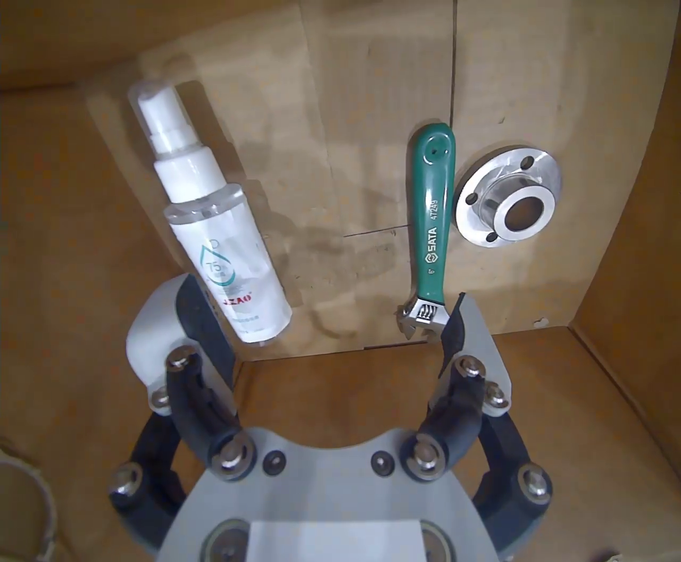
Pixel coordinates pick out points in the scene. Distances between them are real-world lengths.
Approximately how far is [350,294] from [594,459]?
17.7 centimetres

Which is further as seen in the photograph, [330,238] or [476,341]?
[330,238]

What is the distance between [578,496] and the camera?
0.119m

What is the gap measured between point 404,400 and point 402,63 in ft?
0.650

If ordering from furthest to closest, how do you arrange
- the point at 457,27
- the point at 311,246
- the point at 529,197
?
the point at 311,246
the point at 529,197
the point at 457,27

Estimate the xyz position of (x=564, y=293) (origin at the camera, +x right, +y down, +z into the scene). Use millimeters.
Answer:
(173, 7, 182)

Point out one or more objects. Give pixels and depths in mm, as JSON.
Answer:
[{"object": "flange", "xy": [507, 197], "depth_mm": 121}, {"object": "wrench", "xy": [434, 213], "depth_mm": 140}, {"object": "spray bottle", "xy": [212, 224], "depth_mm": 117}]

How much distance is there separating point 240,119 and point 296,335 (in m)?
0.158

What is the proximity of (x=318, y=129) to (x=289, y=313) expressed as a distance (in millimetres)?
110

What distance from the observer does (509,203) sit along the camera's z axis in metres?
0.122

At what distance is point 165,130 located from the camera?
102mm

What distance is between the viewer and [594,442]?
0.446ft

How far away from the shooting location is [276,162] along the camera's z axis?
136 millimetres

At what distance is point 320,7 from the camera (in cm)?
9.7

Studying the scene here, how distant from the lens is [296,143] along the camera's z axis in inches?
5.13

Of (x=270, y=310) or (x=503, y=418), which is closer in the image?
(x=503, y=418)

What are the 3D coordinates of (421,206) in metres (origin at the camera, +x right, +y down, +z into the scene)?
(0.049, -0.043, 0.140)

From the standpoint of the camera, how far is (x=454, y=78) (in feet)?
0.363
